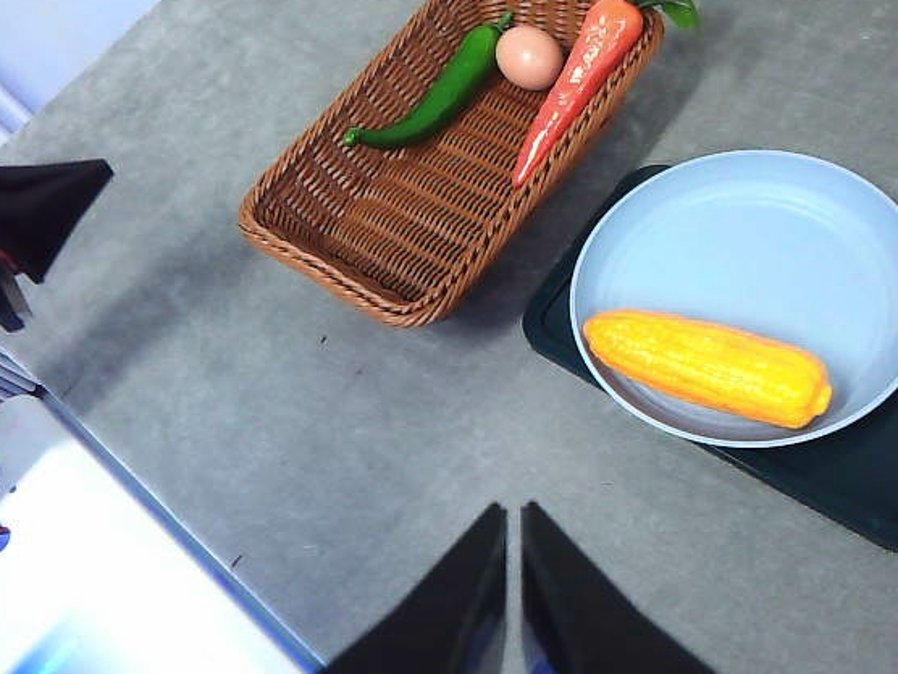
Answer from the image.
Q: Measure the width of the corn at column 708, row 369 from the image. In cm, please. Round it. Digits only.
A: 4
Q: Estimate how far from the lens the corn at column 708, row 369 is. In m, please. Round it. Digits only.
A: 0.38
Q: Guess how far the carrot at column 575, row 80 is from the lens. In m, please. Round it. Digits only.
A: 0.49
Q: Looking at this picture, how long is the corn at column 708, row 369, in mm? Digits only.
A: 137
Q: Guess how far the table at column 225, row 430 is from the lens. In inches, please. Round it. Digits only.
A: 20
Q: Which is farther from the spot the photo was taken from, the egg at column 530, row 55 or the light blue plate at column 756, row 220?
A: egg
